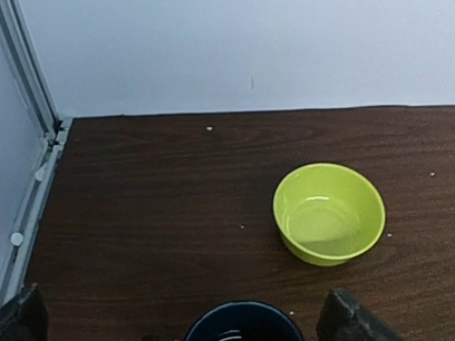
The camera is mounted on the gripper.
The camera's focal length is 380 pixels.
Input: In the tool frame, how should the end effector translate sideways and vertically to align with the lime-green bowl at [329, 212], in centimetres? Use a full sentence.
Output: The in-plane displacement from the gripper axis to the lime-green bowl at [329, 212] amounts to 15.9 centimetres to the right and 15.9 centimetres down.
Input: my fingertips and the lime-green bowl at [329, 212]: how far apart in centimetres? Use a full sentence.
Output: The Euclidean distance from the gripper fingertips to the lime-green bowl is 33.1 centimetres.
